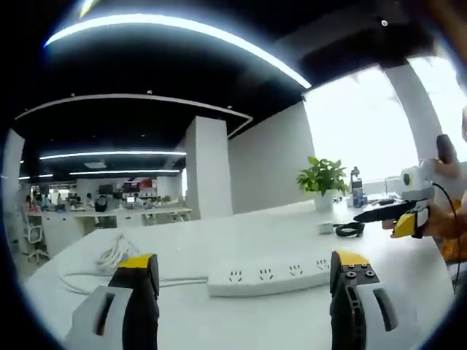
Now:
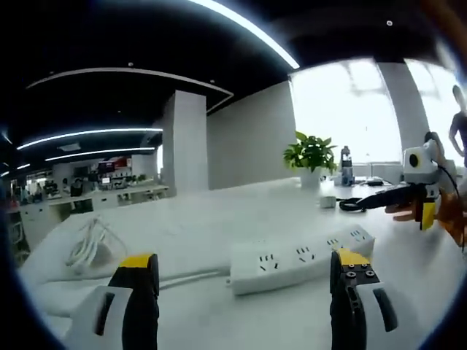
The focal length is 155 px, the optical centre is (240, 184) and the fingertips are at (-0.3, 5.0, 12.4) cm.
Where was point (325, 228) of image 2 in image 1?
[319, 250]
